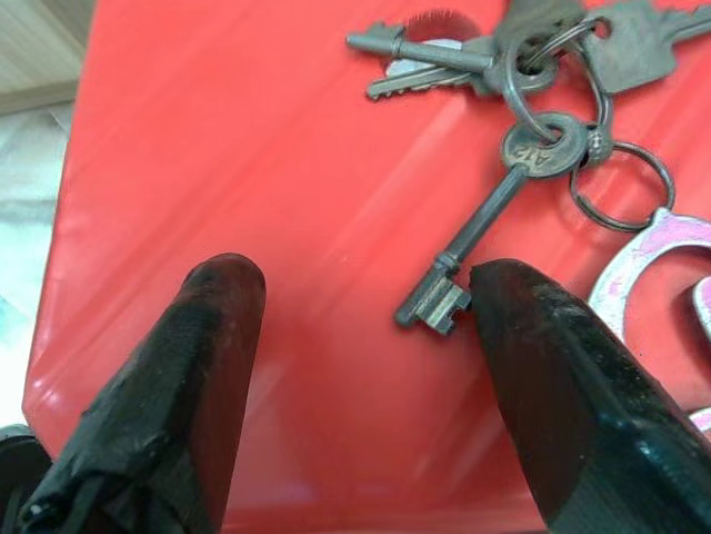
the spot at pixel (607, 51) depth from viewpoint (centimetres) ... 10.6
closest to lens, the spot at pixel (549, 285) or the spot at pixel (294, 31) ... spot at pixel (549, 285)
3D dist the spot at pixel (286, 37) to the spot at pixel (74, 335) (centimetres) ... 11.1
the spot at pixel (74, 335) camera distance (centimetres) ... 12.0
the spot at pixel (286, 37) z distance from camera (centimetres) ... 14.6
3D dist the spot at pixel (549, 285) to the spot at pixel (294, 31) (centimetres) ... 11.8
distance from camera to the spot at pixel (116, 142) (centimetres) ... 14.9
